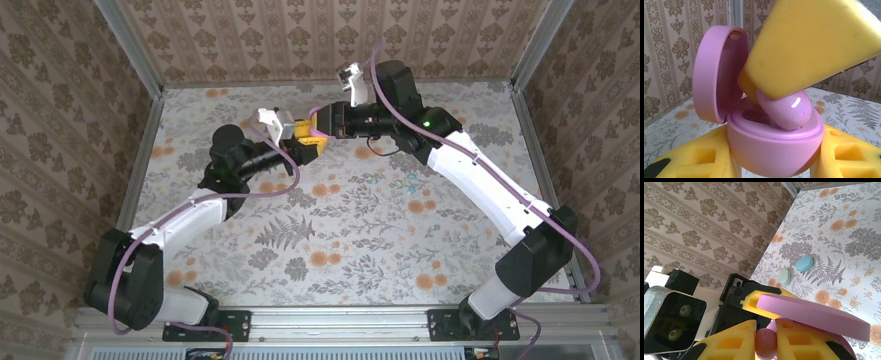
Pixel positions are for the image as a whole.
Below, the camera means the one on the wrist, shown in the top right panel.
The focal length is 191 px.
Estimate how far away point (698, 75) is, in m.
0.060
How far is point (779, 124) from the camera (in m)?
0.063
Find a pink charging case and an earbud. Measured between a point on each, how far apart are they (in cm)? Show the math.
Pink charging case: pixel (776, 146), depth ≈ 6.0 cm
Earbud: pixel (788, 106), depth ≈ 6.0 cm
Difference in the image plane ≈ 1.3 cm
Depth difference = 6.0 - 6.0 = 0.0 cm
Total distance = sqrt(difference in the image plane^2 + depth difference^2) = sqrt(1.3^2 + 0.0^2) = 1.3 cm
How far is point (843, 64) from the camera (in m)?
0.049
